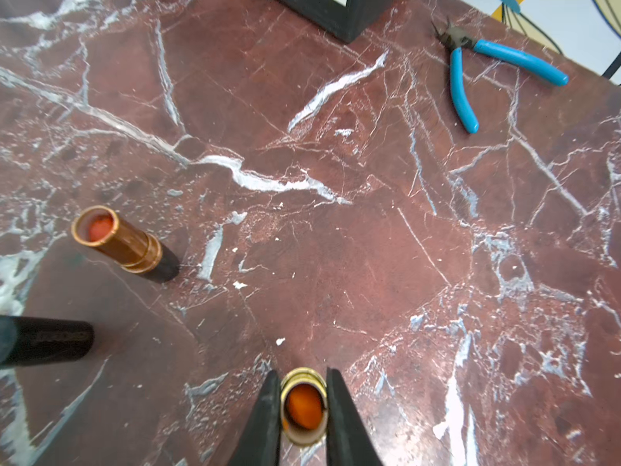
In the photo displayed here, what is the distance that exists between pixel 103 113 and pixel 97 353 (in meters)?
0.160

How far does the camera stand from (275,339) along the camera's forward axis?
0.155 m

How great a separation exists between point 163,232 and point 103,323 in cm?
5.8

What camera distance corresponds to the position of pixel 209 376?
0.144m

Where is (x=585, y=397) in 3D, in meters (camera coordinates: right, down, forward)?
(0.169, 0.094, 0.165)

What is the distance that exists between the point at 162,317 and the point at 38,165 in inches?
5.35

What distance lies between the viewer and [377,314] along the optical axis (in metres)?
0.167

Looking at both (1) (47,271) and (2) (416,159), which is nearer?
(1) (47,271)

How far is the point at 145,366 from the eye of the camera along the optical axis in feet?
0.467

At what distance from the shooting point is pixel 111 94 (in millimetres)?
198

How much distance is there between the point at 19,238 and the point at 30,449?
0.111 m

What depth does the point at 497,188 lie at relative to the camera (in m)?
0.210

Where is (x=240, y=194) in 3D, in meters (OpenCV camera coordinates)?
(-0.049, -0.026, 0.183)

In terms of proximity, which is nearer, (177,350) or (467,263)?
(177,350)

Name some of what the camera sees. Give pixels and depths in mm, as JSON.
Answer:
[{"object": "black cylinder", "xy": [28, 343], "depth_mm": 106}, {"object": "uncapped gold lipstick tube", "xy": [303, 407], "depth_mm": 82}]

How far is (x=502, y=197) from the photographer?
0.681 feet

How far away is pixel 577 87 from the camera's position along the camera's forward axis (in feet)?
0.855

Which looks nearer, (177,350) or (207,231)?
(177,350)
